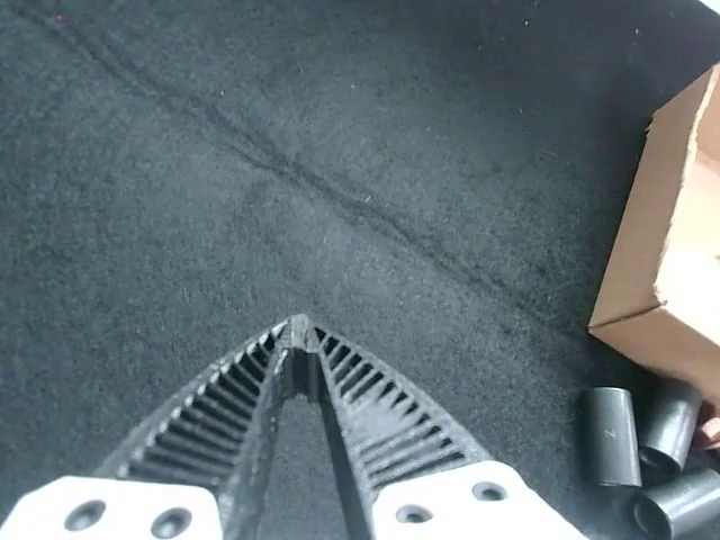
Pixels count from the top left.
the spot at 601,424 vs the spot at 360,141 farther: spot at 360,141
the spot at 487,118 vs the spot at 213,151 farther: spot at 487,118
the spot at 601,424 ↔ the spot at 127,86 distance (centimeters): 21
